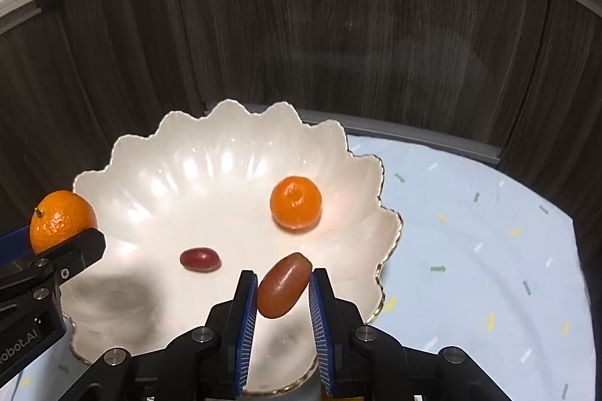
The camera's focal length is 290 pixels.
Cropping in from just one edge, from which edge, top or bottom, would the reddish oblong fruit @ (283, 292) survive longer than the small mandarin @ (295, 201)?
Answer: top
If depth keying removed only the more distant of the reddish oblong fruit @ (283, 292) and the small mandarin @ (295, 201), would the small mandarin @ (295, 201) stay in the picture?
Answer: no
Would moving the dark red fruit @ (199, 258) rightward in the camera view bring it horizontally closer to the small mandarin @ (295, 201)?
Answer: yes
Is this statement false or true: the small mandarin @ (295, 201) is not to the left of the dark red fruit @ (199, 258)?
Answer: true
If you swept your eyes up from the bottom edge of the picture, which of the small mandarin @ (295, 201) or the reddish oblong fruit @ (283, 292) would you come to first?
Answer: the reddish oblong fruit
